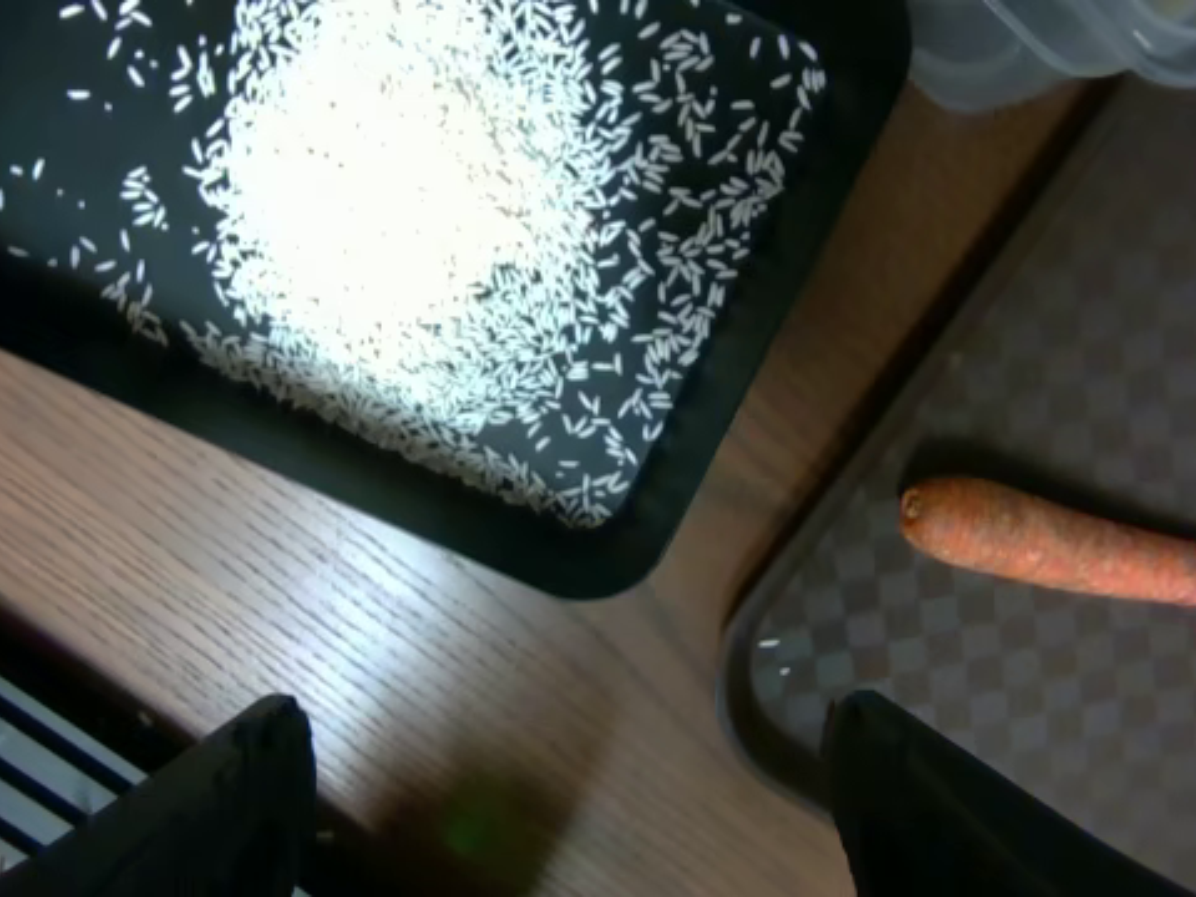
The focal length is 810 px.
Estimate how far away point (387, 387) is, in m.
0.261
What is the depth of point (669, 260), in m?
0.252
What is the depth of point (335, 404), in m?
0.263
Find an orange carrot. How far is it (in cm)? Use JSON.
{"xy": [980, 524], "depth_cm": 23.9}
